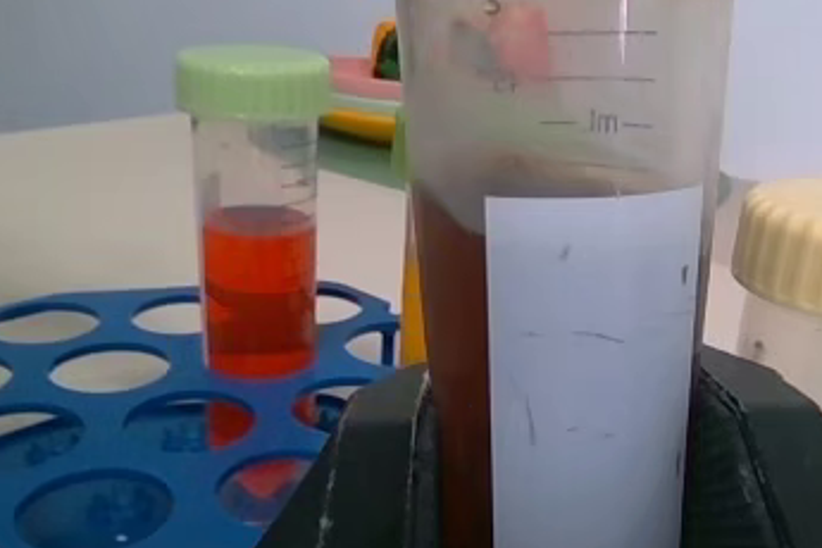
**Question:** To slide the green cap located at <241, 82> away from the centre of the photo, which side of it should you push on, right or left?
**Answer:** Right.

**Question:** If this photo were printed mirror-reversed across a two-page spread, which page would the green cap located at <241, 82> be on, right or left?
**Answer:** Right.

